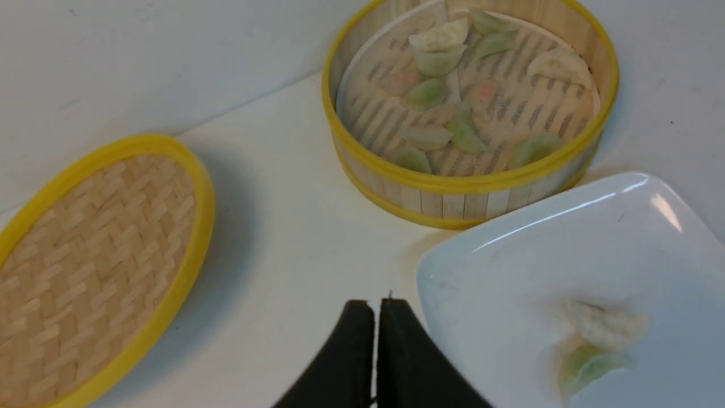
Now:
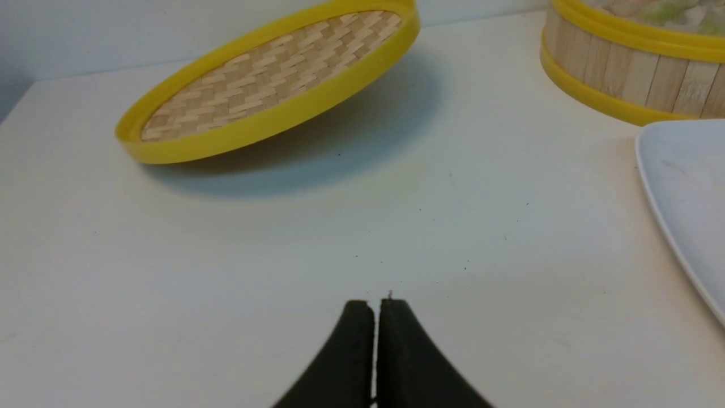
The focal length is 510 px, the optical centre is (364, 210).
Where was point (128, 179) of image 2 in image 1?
out of view
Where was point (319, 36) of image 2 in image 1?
[121, 179]
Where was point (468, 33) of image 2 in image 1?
[267, 119]
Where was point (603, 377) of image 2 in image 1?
out of view
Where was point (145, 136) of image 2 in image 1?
out of view
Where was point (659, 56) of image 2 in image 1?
[420, 190]
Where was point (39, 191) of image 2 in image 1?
out of view
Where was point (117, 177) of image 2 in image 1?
out of view
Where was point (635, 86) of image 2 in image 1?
[410, 203]
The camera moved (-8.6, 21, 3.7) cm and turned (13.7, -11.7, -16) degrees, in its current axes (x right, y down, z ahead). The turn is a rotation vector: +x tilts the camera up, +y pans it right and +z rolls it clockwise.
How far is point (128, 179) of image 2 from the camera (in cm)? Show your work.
Same point in image 1: out of view, so can't triangulate
Depth ≈ 40.4 cm
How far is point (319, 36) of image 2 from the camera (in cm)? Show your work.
Same point in image 1: (121, 179)
Lens distortion: small
Corrected for the turn = (121, 179) rotated by (-13.7, 11.7, 16) degrees = (238, 251)
Disparity in y = 251 − 36 = 215 px
Pixels from centre = 251 − 210 = 41 px
Depth = (focal length × move down − pixels from centre × move ahead) / disparity = (510 × 21 − 41 × 3.7) / 215 = (10710 − 151.7) / 215 = 10558.3 / 215 = 49.1 cm
